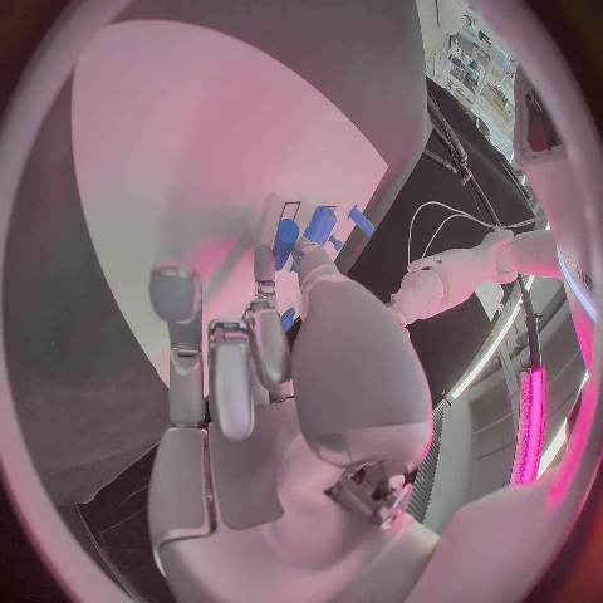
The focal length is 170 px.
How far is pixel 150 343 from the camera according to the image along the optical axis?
0.097 meters

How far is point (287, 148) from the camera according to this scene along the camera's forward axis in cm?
9.0

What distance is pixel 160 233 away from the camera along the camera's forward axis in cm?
6.4

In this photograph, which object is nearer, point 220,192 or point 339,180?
point 220,192

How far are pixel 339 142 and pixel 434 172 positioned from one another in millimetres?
676

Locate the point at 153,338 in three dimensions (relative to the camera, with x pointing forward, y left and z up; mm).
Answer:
(99, 106, -22)

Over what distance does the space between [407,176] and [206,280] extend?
0.686m

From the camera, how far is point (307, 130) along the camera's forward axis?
3.51 inches

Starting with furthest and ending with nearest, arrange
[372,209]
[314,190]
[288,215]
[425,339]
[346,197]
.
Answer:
[425,339]
[372,209]
[346,197]
[314,190]
[288,215]

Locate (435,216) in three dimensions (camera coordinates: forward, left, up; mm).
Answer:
(509, -558, 271)

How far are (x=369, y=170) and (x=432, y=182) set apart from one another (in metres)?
0.560

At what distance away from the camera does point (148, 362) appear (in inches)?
4.40

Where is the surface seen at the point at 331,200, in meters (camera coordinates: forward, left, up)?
(0.174, -0.039, 0.090)

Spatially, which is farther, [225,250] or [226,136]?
[225,250]

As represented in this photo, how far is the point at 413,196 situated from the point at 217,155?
738mm

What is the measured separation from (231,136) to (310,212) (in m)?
0.092

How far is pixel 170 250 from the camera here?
0.074 m

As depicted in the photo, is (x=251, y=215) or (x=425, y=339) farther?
(x=425, y=339)

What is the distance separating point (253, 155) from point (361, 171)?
165 mm

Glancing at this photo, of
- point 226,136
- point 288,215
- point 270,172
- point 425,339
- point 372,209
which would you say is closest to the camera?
point 226,136

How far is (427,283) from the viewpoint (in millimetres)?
282

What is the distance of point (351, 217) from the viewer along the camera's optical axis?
23.1 cm

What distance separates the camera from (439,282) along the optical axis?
0.903 ft
